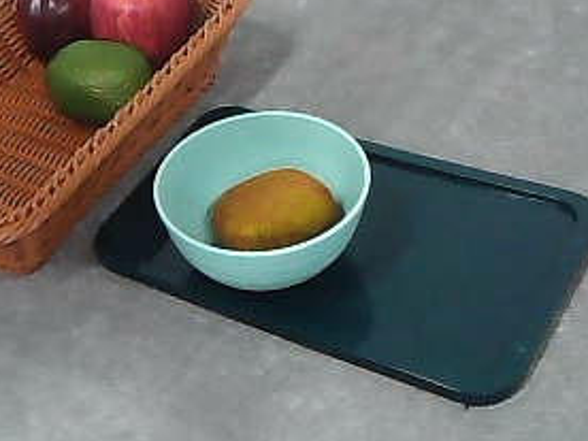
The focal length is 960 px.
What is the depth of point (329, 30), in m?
0.72
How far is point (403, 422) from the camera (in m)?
0.49
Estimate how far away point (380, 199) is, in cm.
59.1
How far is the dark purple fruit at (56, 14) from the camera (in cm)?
71.3
